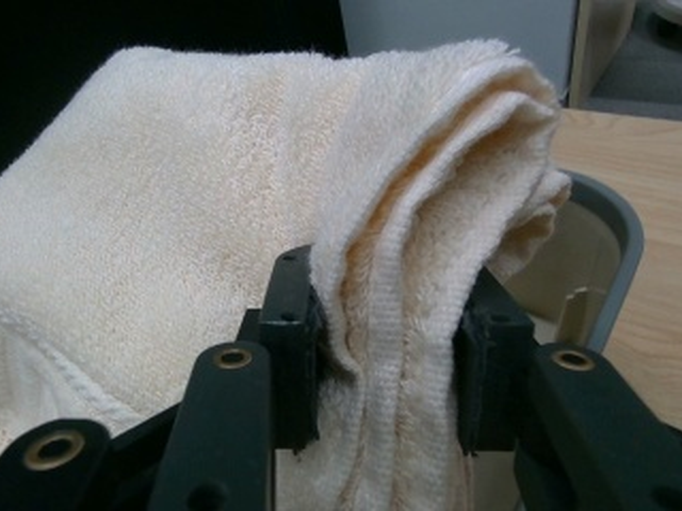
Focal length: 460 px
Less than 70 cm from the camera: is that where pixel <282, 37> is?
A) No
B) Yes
A
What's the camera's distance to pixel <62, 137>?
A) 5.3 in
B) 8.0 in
A
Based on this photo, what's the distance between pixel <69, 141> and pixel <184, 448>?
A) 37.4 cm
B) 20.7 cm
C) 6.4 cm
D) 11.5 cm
D
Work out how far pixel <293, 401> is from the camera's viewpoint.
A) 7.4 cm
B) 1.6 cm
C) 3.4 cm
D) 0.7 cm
A
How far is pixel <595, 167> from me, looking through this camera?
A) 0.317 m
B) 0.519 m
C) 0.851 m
A
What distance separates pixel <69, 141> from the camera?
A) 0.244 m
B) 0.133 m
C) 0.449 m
B
